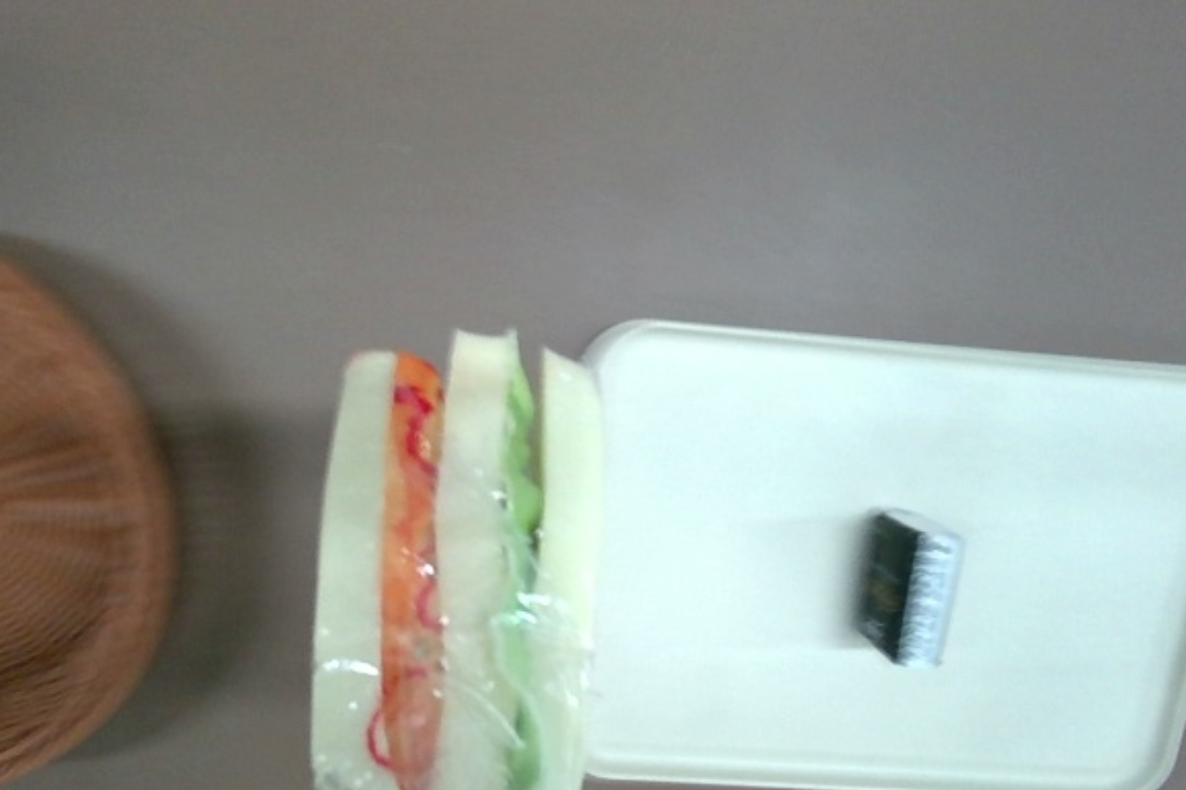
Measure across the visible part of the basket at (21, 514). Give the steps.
Actual size ≈ 23.5 cm
Opposite edges: (43, 290), (43, 764)
Size in pixels = 764 − 290 = 474 px
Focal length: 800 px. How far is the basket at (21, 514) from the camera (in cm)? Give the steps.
Distance from the camera = focal length × actual size ÷ size in pixels = 800 × 23.5 ÷ 474 = 39.7 cm
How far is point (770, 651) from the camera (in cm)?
46.2
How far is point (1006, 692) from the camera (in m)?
0.47
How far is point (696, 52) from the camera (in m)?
0.40
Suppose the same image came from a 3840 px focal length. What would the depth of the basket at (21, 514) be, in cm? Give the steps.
Distance from the camera = focal length × actual size ÷ size in pixels = 3840 × 23.5 ÷ 474 = 190.4 cm
